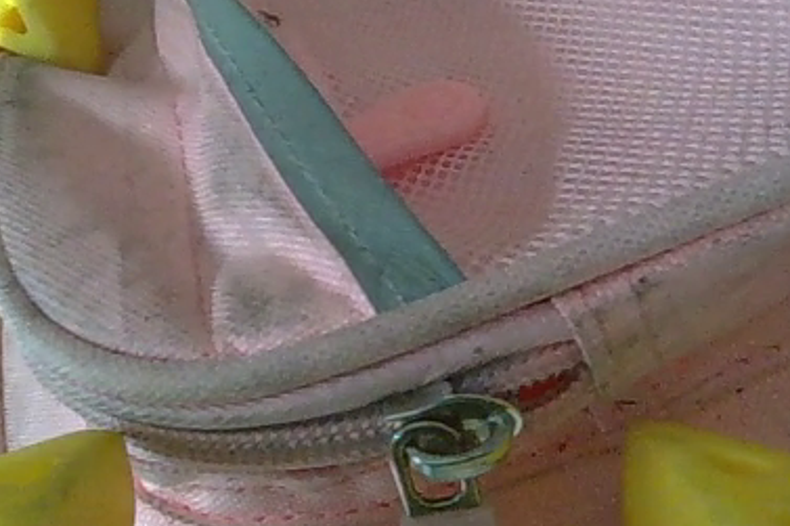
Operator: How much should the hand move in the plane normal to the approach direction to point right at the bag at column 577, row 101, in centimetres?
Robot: It's 2.9 centimetres right and 2.8 centimetres up in the gripper's frame.
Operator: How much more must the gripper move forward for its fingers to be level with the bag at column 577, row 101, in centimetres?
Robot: 4.0 centimetres along the approach axis.
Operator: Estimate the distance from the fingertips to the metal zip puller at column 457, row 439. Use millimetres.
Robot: 11 millimetres in a straight line.
